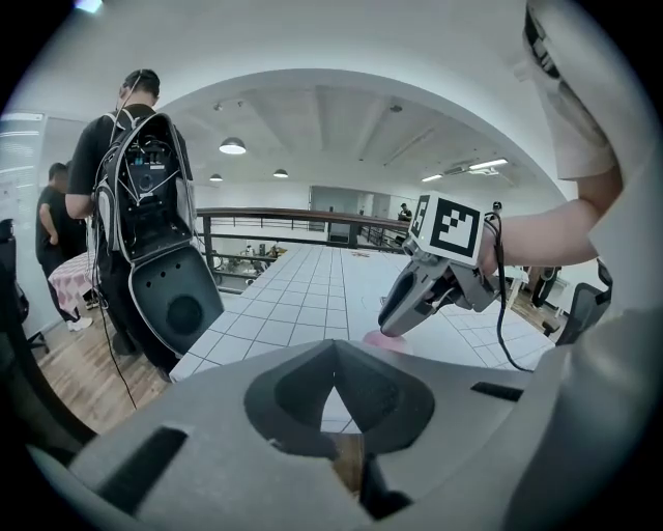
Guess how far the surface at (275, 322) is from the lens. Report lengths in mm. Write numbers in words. Three hundred thirty-nine millimetres.
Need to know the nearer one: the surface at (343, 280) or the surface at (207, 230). The surface at (343, 280).
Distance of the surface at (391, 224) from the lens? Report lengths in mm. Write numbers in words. One thousand two hundred fifteen millimetres.
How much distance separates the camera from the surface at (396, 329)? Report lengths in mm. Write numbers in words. One hundred eighty-nine millimetres.
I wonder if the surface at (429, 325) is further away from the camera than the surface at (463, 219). Yep.
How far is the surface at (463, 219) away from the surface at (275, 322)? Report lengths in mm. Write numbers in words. Three hundred eighty-four millimetres.
